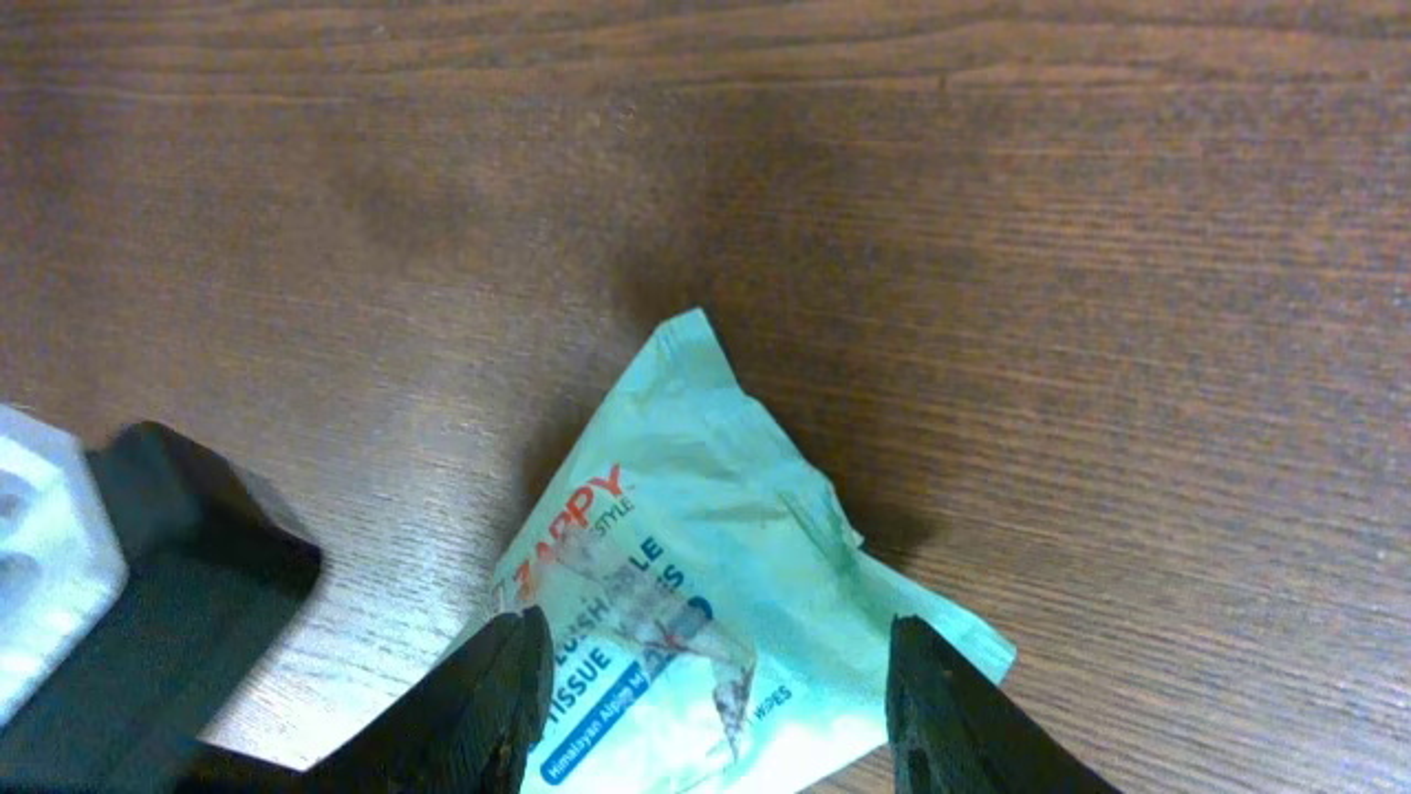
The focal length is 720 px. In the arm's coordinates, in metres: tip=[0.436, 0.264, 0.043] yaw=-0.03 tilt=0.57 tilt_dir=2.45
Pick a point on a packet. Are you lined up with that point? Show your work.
Packet: pixel (693, 570)
Spot straight below the gripper: (773, 591)
Gap right in the image ≈ -0.013 m
Gap up in the image ≈ 0.003 m
Image right, in the arm's axes = (cos(yaw), sin(yaw)) = (cos(-0.03), sin(-0.03)) = (1.000, -0.030)
Image up, in the arm's axes = (-sin(yaw), cos(yaw)) = (0.030, 1.000)
Move = gap right · image right + gap up · image up = -0.013 · (1.000, -0.030) + 0.003 · (0.030, 1.000) = (-0.013, 0.003) m
New position = tip + move = (0.436, 0.264) + (-0.013, 0.003) = (0.423, 0.267) m
Length of the move = √((-0.013)² + 0.003²) = 0.013 m
Lined up (within 0.02 m)? 0.013 < 0.02, so yes
